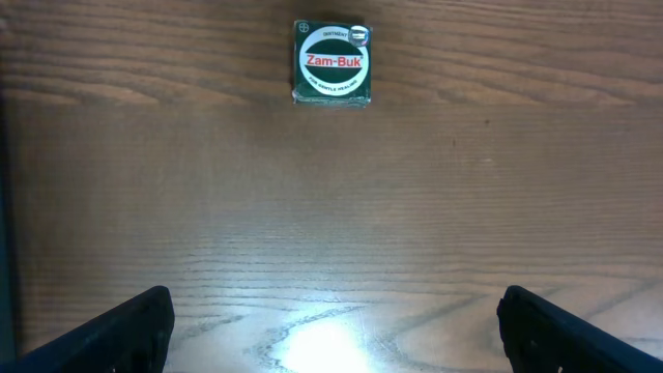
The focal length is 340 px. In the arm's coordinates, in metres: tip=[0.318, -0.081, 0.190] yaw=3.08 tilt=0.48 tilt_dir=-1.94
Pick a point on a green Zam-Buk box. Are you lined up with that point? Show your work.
Green Zam-Buk box: pixel (333, 45)
Going straight down, the gripper lands at: (297, 225)
Offset right in the image ≈ 0.026 m
Offset up in the image ≈ 0.148 m
Image right, in the arm's axes = (cos(yaw), sin(yaw)) = (cos(3.08), sin(3.08)) = (-0.998, 0.062)
Image up, in the arm's axes = (-sin(yaw), cos(yaw)) = (-0.062, -0.998)
Move = offset right × image right + offset up × image up = 0.026 × (-0.998, 0.062) + 0.148 × (-0.062, -0.998) = (-0.035, -0.146) m
Goal = tip + move = (0.318, -0.081) + (-0.035, -0.146) = (0.283, -0.227) m
Distance to move = √((-0.035)² + (-0.146)²) = 0.150 m
Lined up (within 0.02 m)? 0.150 ≥ 0.02, so no
